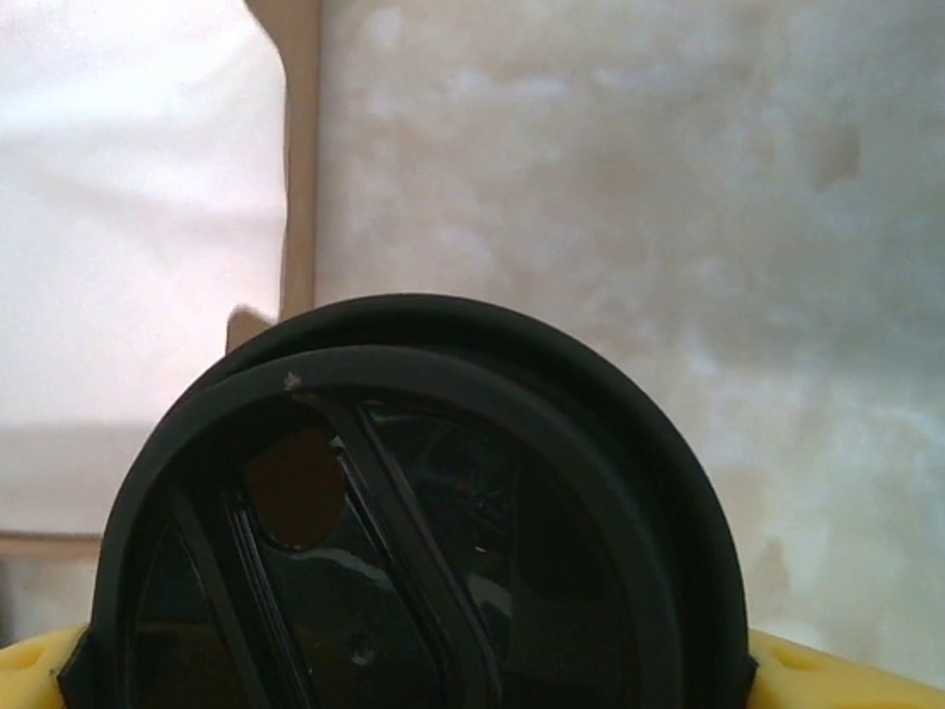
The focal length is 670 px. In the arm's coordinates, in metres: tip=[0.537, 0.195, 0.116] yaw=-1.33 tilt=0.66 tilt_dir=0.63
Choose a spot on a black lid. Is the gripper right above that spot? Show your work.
Black lid: pixel (420, 593)
Where the gripper would land: (407, 666)
Gap right in the image ≈ 0.007 m
Gap up in the image ≈ 0.012 m
Image right, in the arm's axes = (cos(yaw), sin(yaw)) = (cos(-1.33), sin(-1.33)) = (0.238, -0.971)
Image up, in the arm's axes = (-sin(yaw), cos(yaw)) = (0.971, 0.238)
Move = gap right × image right + gap up × image up = 0.007 × (0.238, -0.971) + 0.012 × (0.971, 0.238) = (0.013, -0.004) m
Goal = tip + move = (0.537, 0.195) + (0.013, -0.004) = (0.550, 0.191) m
Length of the move = √(0.013² + (-0.004)²) = 0.014 m
Lined up (within 0.02 m)? 0.014 < 0.02, so yes
